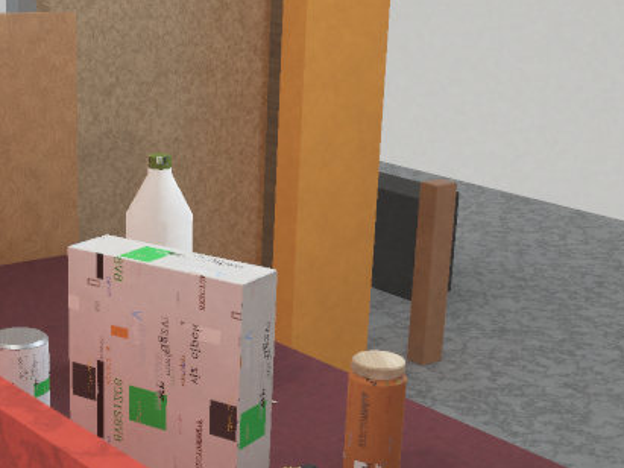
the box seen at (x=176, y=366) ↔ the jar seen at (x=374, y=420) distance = 0.9 feet.
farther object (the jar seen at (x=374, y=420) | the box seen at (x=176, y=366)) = The jar.
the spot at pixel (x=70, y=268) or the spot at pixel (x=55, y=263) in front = The spot at pixel (x=70, y=268).
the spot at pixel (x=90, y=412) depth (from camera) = 4.1 feet.
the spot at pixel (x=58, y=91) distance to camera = 7.1 feet.
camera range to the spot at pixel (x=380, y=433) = 4.4 feet.
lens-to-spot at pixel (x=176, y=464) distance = 3.9 feet.
